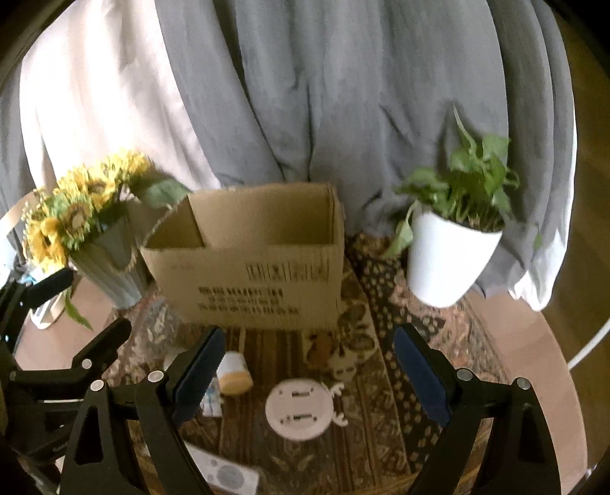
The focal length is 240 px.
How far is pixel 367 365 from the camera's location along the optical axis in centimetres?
26.9

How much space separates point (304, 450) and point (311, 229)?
308 mm

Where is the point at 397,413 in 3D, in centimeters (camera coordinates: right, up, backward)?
(10.2, -17.5, -21.6)

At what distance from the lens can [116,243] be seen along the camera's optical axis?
10.89 inches

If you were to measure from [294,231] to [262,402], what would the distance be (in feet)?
0.833

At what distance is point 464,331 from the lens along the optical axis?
0.947ft

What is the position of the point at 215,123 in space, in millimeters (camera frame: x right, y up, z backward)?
(-139, 206, -288)

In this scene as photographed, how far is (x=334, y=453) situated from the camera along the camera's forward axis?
0.186 m

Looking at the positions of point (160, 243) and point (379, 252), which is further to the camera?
point (379, 252)

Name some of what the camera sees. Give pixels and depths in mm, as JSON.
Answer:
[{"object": "yellowish cap", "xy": [234, 373], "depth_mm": 229}, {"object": "white pot", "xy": [453, 259], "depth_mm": 260}, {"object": "open brown cardboard box", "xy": [259, 274], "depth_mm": 236}]

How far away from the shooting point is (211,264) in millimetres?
229

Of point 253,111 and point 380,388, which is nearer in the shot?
point 380,388

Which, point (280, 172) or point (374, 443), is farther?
point (280, 172)

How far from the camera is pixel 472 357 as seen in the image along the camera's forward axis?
0.253 metres

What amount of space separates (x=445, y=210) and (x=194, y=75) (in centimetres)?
38.8

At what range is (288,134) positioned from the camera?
0.320 meters

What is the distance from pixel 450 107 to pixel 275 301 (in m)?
0.355

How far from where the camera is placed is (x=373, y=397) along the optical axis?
23.6 cm
